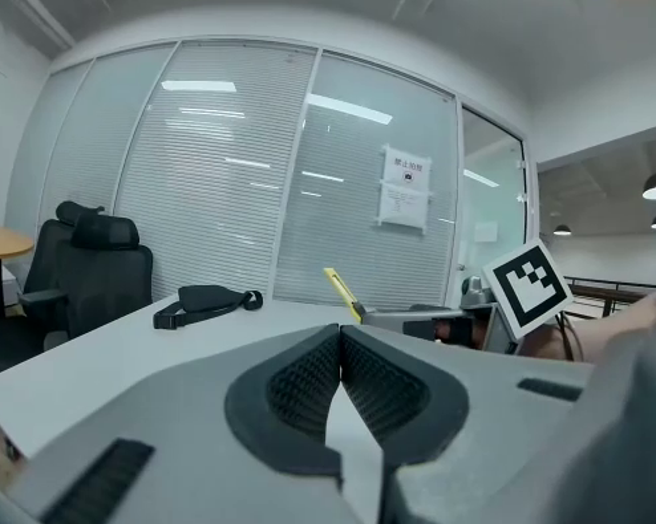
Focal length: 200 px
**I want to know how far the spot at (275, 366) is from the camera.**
71 millimeters

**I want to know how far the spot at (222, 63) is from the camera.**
806 millimeters

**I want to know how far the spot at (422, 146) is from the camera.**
1048 millimeters

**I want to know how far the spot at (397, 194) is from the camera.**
1056 millimeters

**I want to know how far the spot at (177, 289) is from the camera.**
953 millimeters

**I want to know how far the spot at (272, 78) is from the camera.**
873 millimeters

